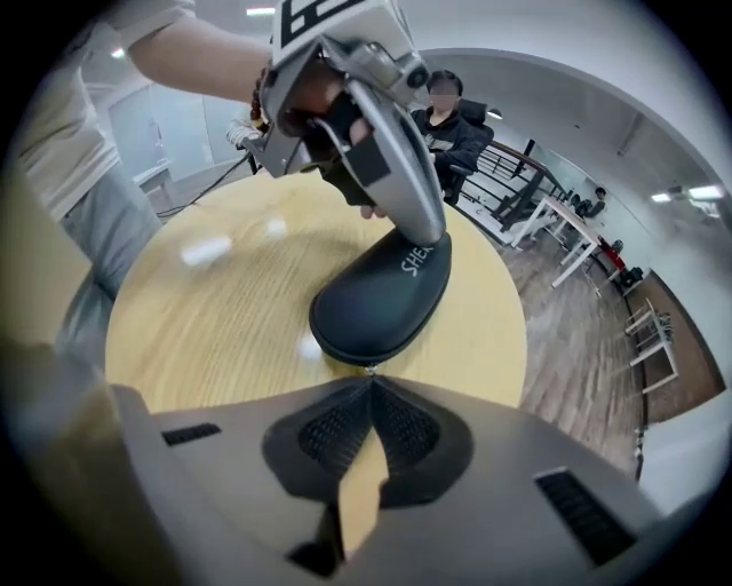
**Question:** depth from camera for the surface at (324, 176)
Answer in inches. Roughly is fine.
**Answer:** ~6 in

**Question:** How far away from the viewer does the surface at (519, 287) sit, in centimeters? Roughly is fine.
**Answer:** ~135 cm

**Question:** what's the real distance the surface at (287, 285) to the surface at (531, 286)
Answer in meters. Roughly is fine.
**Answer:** ~2.11 m

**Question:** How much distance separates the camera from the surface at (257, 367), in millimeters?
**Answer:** ~111 mm

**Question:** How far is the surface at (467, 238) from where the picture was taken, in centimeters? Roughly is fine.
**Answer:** ~26 cm

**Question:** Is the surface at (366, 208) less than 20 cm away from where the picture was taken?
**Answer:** yes

